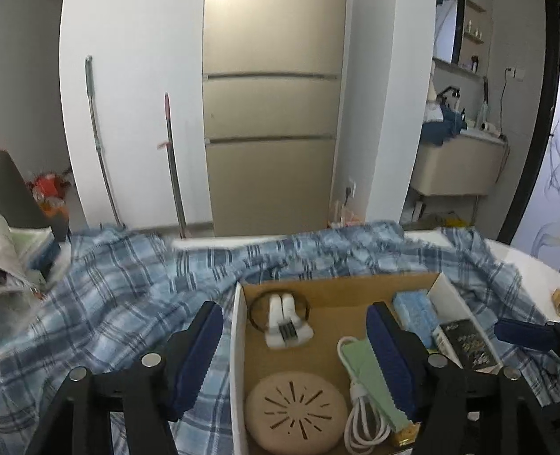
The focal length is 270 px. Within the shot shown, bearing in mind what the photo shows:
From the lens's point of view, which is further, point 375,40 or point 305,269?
point 375,40

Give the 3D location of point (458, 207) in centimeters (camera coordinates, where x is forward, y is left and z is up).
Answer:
(199.9, -154.6, 18.7)

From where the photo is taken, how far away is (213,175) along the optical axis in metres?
1.038

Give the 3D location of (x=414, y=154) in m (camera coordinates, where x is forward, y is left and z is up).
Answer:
(1.235, -0.679, 0.377)

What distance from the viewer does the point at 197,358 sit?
0.268 feet

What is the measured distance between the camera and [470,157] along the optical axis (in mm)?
1253

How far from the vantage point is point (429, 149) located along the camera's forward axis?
4.067 ft

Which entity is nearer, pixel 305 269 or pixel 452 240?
pixel 305 269

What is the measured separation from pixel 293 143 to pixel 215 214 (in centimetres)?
43.3

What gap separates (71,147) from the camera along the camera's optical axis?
48.50 inches

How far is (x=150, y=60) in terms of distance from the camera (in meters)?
1.116

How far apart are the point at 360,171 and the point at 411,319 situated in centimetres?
125.1

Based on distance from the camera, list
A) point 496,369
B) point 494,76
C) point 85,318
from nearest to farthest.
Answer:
point 496,369, point 85,318, point 494,76

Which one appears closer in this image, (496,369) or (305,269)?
(496,369)

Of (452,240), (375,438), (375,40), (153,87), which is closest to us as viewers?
(375,438)

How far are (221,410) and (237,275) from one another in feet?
0.533

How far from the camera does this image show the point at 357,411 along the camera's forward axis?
0.552ft

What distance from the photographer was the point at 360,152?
4.496ft

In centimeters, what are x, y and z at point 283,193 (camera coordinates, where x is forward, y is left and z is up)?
(113.2, -1.2, 14.3)

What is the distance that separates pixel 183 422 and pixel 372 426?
0.496 ft

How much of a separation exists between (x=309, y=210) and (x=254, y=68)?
64.5 cm

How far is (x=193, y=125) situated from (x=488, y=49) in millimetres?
2198

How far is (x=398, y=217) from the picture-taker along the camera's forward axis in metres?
1.438
